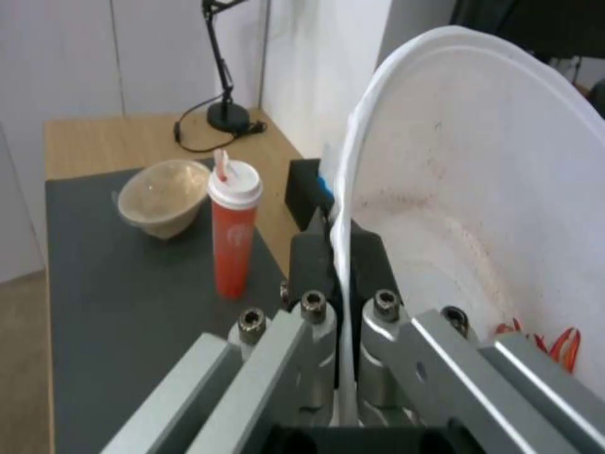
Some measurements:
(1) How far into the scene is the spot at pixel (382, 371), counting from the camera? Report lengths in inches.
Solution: Maybe 3.5 in.
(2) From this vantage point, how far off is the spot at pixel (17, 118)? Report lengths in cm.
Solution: I'd estimate 114.0 cm.
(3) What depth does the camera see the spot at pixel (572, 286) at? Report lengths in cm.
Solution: 18.3 cm from the camera.
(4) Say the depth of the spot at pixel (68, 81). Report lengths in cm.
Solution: The depth is 117.1 cm.
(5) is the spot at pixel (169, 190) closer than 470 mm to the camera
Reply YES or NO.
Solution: NO
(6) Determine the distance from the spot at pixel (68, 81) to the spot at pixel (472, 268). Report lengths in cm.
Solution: About 147.3 cm, straight-line.
